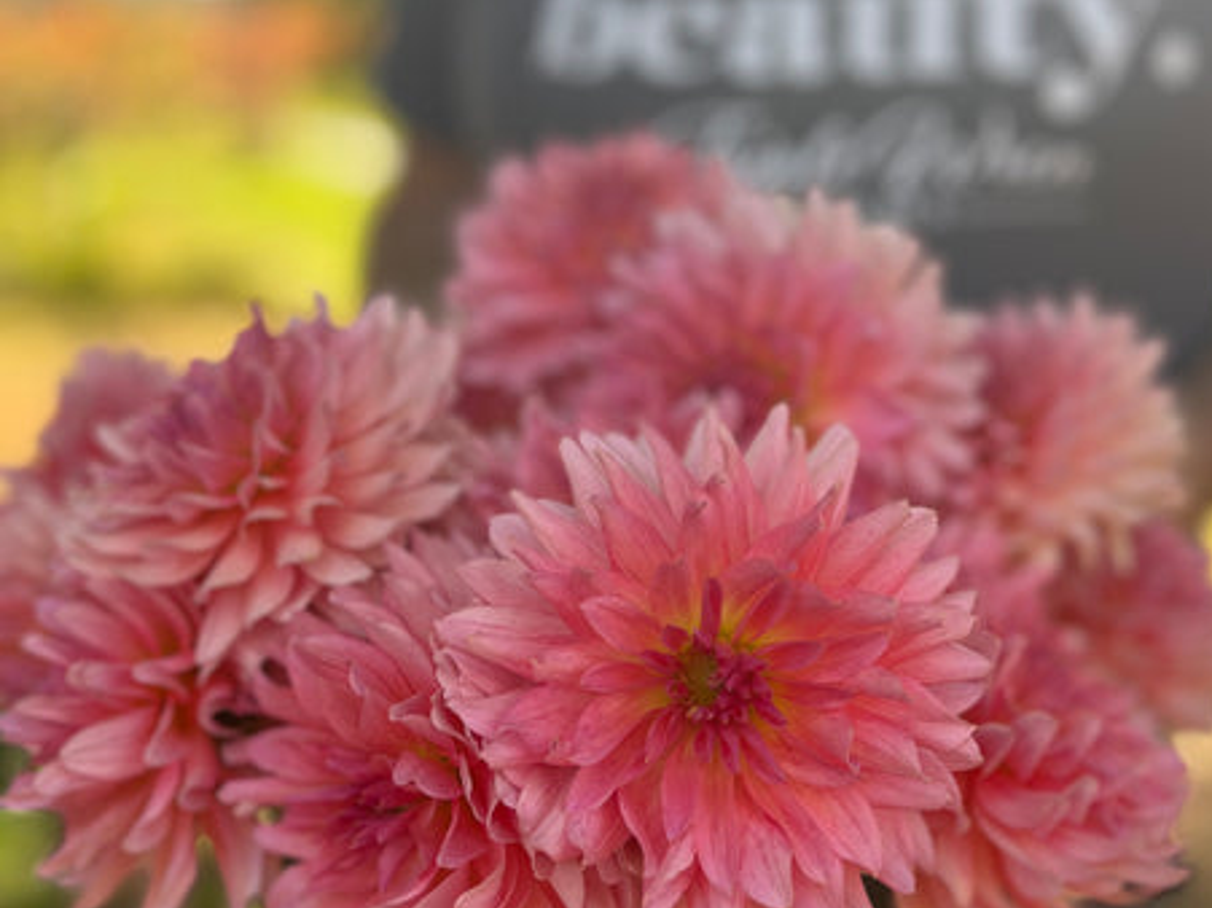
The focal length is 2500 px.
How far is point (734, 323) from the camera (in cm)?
66.6
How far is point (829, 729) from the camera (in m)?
0.597
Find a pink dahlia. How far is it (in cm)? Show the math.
Pixel: (718, 681)
Edge pixels: (520, 498), (912, 874)
Size in pixels = √((912 − 520)² + (874 − 498)²) = 543 px
Physical size ≈ 13.0 cm
Depth = focal length × physical size ÷ size in pixels = 2500 × 13.0 ÷ 543 = 59.9 cm
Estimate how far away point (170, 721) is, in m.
0.639
